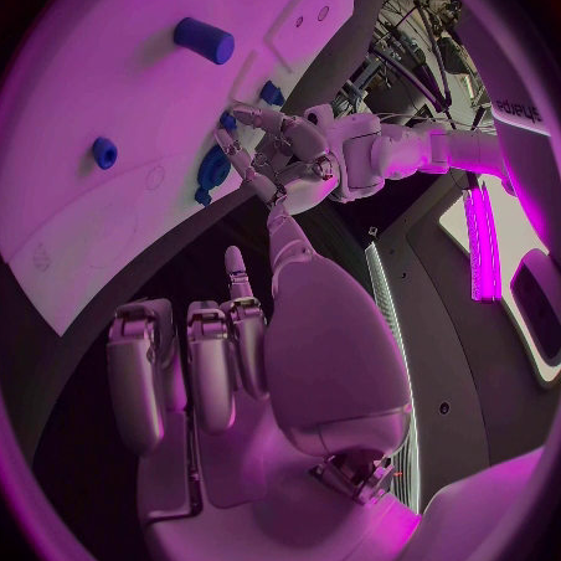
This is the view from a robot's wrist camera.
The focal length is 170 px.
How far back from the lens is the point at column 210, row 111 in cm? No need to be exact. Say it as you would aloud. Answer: Thirteen centimetres
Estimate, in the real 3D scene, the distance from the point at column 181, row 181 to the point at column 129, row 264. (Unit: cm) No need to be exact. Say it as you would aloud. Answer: Eleven centimetres
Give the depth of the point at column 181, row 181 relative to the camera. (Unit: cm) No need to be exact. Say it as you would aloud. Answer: Seventeen centimetres
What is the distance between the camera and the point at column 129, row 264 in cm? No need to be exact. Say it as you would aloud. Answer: Seventeen centimetres
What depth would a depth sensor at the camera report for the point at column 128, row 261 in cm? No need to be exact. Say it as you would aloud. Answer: Fifteen centimetres
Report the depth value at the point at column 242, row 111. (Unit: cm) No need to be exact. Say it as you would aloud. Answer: Fifteen centimetres
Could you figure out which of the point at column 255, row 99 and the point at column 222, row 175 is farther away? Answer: The point at column 222, row 175
